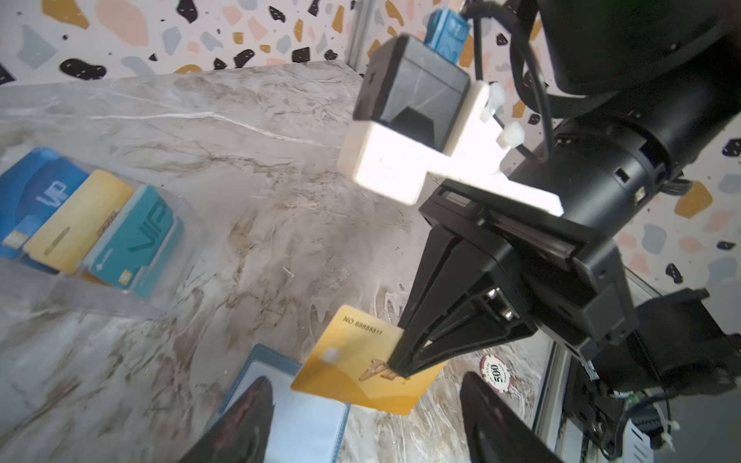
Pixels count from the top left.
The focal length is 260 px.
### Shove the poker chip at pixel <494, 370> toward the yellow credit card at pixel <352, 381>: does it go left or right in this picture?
Left

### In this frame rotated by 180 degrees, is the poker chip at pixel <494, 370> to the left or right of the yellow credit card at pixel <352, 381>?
Left

